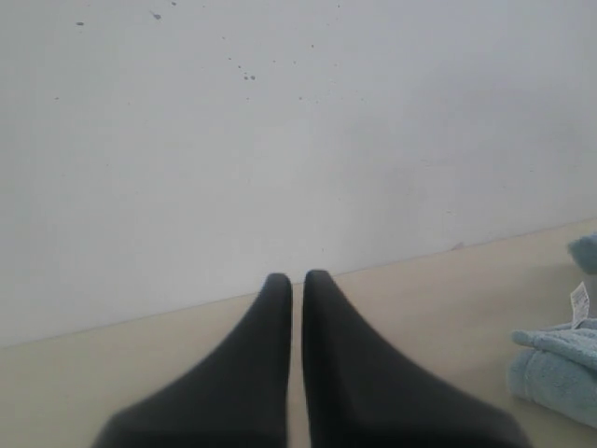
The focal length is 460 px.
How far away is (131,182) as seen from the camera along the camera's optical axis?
0.62 metres

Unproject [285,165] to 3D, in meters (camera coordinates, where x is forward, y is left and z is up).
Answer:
(0.646, 0.015, 0.053)

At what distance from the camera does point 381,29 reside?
2.011ft

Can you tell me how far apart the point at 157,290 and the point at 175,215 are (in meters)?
0.12

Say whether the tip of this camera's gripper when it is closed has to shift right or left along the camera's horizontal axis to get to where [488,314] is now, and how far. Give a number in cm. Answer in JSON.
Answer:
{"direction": "right", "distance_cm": 22.3}

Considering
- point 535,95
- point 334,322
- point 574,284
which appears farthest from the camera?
point 535,95

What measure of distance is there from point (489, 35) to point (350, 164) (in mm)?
257

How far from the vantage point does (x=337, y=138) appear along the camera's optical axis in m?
0.65

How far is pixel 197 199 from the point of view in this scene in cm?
64.1

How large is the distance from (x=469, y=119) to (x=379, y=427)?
0.68 meters

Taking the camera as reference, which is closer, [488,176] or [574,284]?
[574,284]

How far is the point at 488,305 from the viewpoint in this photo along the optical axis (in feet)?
1.84

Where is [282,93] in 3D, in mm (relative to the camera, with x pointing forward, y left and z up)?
(619, 19, 148)

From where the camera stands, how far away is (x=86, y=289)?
2.151 ft

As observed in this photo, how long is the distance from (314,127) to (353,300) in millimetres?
243

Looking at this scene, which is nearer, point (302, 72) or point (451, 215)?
point (302, 72)

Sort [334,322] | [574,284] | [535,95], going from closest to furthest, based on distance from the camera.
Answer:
[334,322]
[574,284]
[535,95]

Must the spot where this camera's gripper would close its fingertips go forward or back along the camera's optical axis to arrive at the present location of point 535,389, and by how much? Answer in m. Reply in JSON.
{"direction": "forward", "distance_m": 0.281}

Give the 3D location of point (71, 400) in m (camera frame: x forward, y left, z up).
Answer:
(0.517, 0.251, -0.220)

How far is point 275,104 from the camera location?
62.1 centimetres

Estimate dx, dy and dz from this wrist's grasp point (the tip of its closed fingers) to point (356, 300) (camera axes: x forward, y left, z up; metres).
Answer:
(0.503, -0.080, -0.099)

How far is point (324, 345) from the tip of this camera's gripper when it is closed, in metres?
0.04

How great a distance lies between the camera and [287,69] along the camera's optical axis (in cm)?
61.1

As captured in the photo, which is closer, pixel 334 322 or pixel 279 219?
pixel 334 322

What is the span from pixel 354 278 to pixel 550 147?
35.9 centimetres

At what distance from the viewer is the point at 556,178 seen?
721 mm

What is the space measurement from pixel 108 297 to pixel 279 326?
64.5cm
